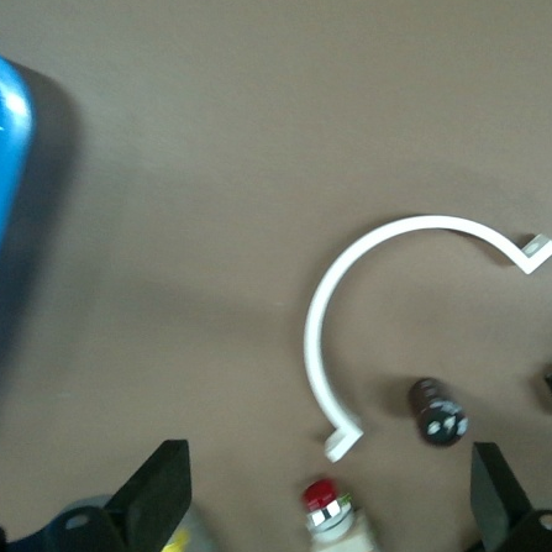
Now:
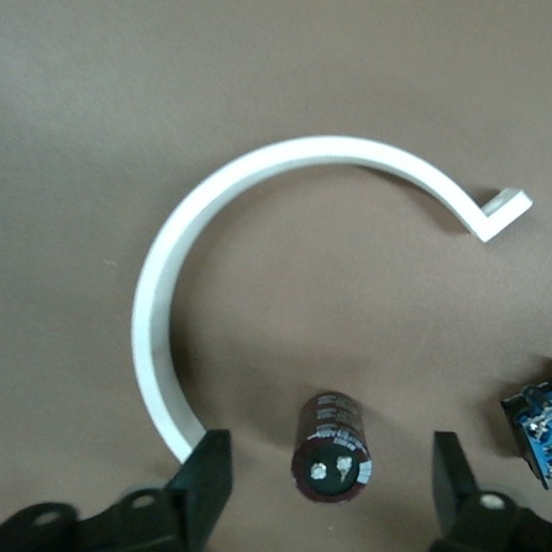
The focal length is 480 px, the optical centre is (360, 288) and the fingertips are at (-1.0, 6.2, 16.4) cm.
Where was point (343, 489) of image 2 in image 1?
[449, 439]
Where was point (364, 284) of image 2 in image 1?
[446, 304]
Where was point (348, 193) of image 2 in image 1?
[433, 245]
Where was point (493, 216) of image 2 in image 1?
[533, 257]
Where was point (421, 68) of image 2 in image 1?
[478, 159]
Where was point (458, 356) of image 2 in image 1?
[513, 348]
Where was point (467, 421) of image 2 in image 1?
[521, 391]
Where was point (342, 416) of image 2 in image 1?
[443, 393]
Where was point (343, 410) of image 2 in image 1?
[442, 389]
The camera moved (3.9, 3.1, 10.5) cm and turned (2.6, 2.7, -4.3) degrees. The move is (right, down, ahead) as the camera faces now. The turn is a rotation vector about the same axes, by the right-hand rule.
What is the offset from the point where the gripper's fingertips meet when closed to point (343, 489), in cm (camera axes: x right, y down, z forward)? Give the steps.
Same point in image 1: (449, 439)
Lens distortion: small
Corrected for the turn = (449, 439) rotated by (-2.6, -2.7, 4.3) degrees = (415, 468)
Disparity in x = 415 - 343 = 72 px
Pixels from centre = 415 - 360 = 55 px
Depth = (focal length * move right - pixels from centre * move ahead) / disparity = (480 * 3.9 - 55 * 10.5) / 72 = (1872 - 577.5) / 72 = 1294.5 / 72 = 18.0 cm
Right of the camera = (x - centre x) * depth / focal length = (343 - 360) * 18.0 / 480 = -0.6 cm
Down from the camera = (y - centre y) * depth / focal length = (489 - 288) * 18.0 / 480 = 7.5 cm
Offset = (right, down, depth) - fingertips = (-0.6, 7.5, 18.0) - (-1.0, 6.2, 16.4) = (0.4, 1.3, 1.6) cm
Is that point where the fingertips would close? maybe
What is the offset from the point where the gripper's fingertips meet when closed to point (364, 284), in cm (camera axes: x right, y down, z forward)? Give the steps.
Same point in image 1: (446, 304)
Lens distortion: small
Corrected for the turn = (446, 304) rotated by (-2.6, -2.7, 4.3) degrees = (421, 331)
Disparity in x = 421 - 364 = 57 px
Pixels from centre = 421 - 360 = 61 px
Depth = (focal length * move right - pixels from centre * move ahead) / disparity = (480 * 3.9 - 61 * 10.5) / 57 = (1872 - 640.5) / 57 = 1231.5 / 57 = 21.6 cm
Right of the camera = (x - centre x) * depth / focal length = (364 - 360) * 21.6 / 480 = 0.2 cm
Down from the camera = (y - centre y) * depth / focal length = (284 - 288) * 21.6 / 480 = -0.2 cm
Offset = (right, down, depth) - fingertips = (0.2, -0.2, 21.6) - (-1.0, 6.2, 16.4) = (1.2, -6.4, 5.2) cm
Is that point where the fingertips would close? no
